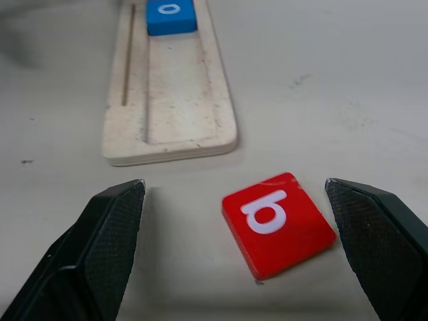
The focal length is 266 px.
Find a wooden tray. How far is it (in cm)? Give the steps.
Pixel: (194, 114)
Edge pixels: (110, 83), (226, 83)
Apparent size = 226 − 110 = 116 px
Actual size ≈ 6.1 cm
Depth = focal length × actual size / apparent size = 266 × 6.1 / 116 = 14.0 cm
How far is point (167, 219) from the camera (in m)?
0.10
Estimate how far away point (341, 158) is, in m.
0.12
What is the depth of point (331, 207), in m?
0.11
